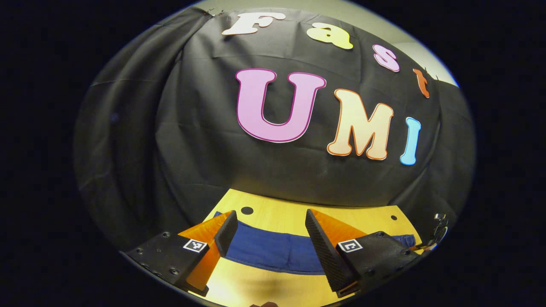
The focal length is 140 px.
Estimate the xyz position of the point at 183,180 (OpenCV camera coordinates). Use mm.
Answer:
(-438, 134, 555)

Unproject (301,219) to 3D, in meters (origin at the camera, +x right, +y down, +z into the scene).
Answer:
(0.114, 0.282, 0.475)

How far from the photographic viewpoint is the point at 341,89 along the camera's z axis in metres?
0.405

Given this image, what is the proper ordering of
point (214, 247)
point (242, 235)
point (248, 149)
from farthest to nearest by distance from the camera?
point (248, 149)
point (242, 235)
point (214, 247)

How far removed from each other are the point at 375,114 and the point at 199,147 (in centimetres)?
75.0

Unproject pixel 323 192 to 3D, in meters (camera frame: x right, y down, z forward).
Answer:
(0.215, 0.177, 0.537)

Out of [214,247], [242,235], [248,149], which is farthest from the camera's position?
[248,149]

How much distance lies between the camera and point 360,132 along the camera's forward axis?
444mm

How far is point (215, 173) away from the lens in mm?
552

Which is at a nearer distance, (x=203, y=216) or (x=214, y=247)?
(x=214, y=247)

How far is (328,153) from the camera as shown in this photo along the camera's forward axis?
0.483 metres

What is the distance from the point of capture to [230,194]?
1.852 feet

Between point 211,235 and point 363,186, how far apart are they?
645mm

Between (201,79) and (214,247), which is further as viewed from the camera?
(201,79)

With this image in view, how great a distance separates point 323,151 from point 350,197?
1.000ft

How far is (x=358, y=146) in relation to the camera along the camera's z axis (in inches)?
18.11

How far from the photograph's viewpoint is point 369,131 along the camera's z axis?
43.7 cm

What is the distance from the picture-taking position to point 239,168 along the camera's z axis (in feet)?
1.737

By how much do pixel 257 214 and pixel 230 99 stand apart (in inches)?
19.71

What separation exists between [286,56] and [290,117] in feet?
0.943

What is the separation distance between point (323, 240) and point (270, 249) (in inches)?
13.90

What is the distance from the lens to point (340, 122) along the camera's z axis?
1.446ft

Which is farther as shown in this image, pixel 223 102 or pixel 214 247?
pixel 223 102
